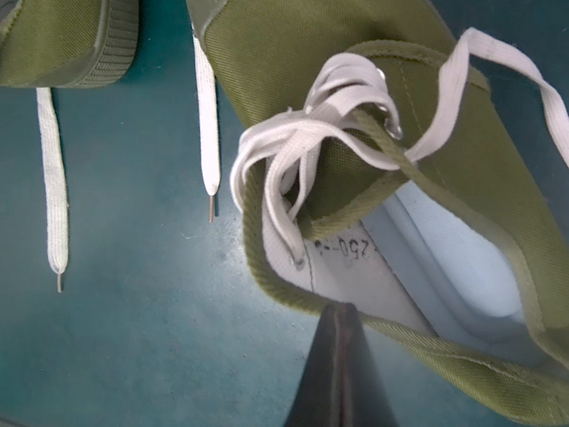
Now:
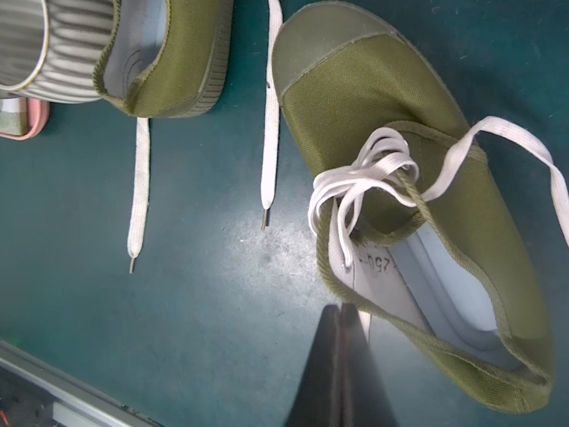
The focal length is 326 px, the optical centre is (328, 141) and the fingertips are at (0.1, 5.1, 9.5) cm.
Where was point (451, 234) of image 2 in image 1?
[457, 191]
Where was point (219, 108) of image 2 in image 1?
[138, 73]
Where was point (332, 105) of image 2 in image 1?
[272, 37]
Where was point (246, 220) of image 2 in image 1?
[191, 212]
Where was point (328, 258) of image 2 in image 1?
[265, 252]
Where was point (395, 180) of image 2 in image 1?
[354, 126]
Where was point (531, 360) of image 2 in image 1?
out of view
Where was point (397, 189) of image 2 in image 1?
[361, 137]
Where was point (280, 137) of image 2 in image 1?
[219, 100]
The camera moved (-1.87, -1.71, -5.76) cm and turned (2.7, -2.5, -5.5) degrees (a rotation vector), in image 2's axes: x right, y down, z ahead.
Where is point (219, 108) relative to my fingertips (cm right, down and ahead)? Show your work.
In image 1: (138, 73)
Lens distortion: small
Without the rotation = (138, 73) rotated by (-2.7, 2.5, 5.5) degrees = (165, 74)
Parallax in x = 165 - 219 = -54 px
Pixels from centre = 165 - 328 = -163 px
Depth = (focal length * move right - pixels from centre * move ahead) / parallax = (326 * (-1.87) - (-163) * (-5.76)) / (-54) = (-609.62 - 938.88) / (-54) = -1548.5 / (-54) = 28.7 cm
Right of the camera ≈ -9.6 cm
Down from the camera ≈ -2.7 cm
Offset = (right, down, depth) - fingertips = (-9.6, -2.7, 28.7) - (0.1, 5.1, 9.5) = (-9.7, -7.8, 19.2) cm
Between the fingers? no
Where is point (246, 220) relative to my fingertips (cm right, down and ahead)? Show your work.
In image 1: (191, 212)
Lens distortion: small
Without the rotation = (191, 212) rotated by (-2.7, 2.5, 5.5) degrees = (199, 214)
Parallax in x = 199 - 246 = -47 px
Pixels from centre = 199 - 328 = -129 px
Depth = (focal length * move right - pixels from centre * move ahead) / parallax = (326 * (-1.87) - (-129) * (-5.76)) / (-47) = (-609.62 - 743.04) / (-47) = -1352.66 / (-47) = 28.8 cm
Right of the camera ≈ -7.2 cm
Down from the camera ≈ 6.5 cm
Offset = (right, down, depth) - fingertips = (-7.2, 6.5, 28.8) - (0.1, 5.1, 9.5) = (-7.3, 1.4, 19.3) cm
Between the fingers? no
